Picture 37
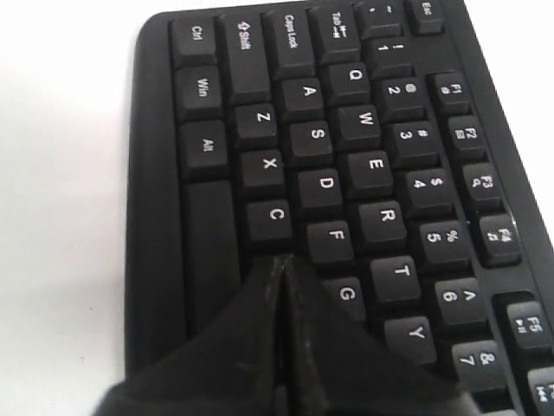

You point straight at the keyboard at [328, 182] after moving 17 mm right and 24 mm up.
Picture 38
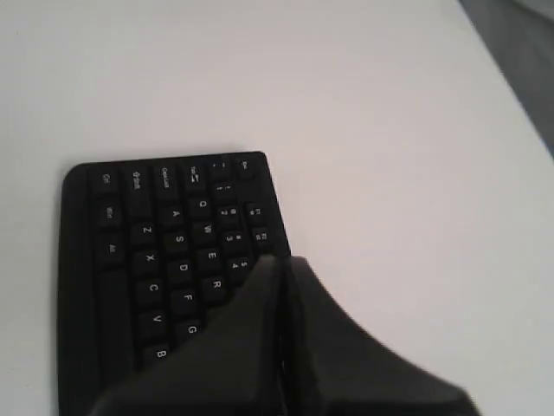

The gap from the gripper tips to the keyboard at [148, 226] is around 176 mm.
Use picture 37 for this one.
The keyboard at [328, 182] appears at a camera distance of 149 mm.
